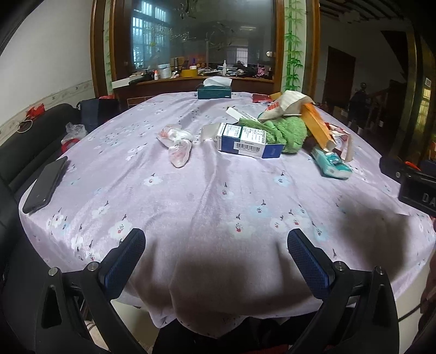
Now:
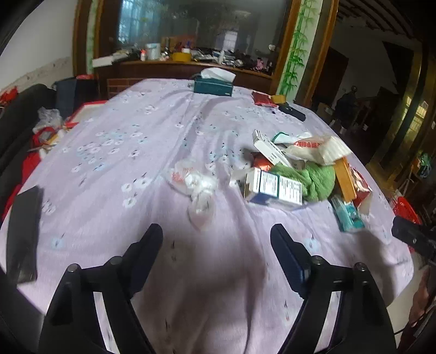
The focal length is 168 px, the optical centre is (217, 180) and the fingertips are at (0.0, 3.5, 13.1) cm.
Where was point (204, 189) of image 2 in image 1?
[181, 138]
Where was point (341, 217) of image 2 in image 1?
[320, 163]
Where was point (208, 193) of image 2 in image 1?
[184, 140]
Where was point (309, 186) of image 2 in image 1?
[275, 133]
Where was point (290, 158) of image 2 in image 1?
[260, 119]
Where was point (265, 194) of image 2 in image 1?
[228, 137]
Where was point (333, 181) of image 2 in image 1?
[304, 130]
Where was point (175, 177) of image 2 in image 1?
[162, 133]
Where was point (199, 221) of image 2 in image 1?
[175, 159]
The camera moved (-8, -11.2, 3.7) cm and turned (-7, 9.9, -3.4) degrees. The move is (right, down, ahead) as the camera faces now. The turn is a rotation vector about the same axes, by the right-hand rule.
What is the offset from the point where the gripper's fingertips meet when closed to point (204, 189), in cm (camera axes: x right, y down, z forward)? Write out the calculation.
Same point in image 1: (181, 138)
Lens distortion: small
Without the rotation = (181, 138) rotated by (7, -9.9, 3.4) degrees = (150, 109)
Parallax in y = 109 - 189 = -80 px
Pixels from centre = 109 - 180 = -71 px
Depth = (focal length * move down - pixels from centre * move ahead) / parallax = (168 * (-11.2) - (-71) * 3.7) / (-80) = (-1881.6 - (-262.7)) / (-80) = -1618.9 / (-80) = 20.2 cm
Right of the camera = (x - centre x) * depth / focal length = (204 - 217) * 20.2 / 168 = -1.6 cm
Down from the camera = (y - centre y) * depth / focal length = (189 - 180) * 20.2 / 168 = 1.1 cm
Offset = (right, down, depth) - fingertips = (-1.6, 1.1, 20.2) - (0.0, 3.5, 13.1) = (-1.6, -2.4, 7.1) cm
Between the fingers? no
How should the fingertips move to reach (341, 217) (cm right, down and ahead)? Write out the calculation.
Same point in image 1: (320, 163)
Lens distortion: too large to triangulate
Estimated depth ~ 21.9 cm
Right of the camera ~ 20.9 cm
Down from the camera ~ 6.2 cm
Offset = (right, down, depth) - fingertips = (20.9, 6.2, 21.9) - (0.0, 3.5, 13.1) = (20.9, 2.7, 8.8) cm
Between the fingers? no
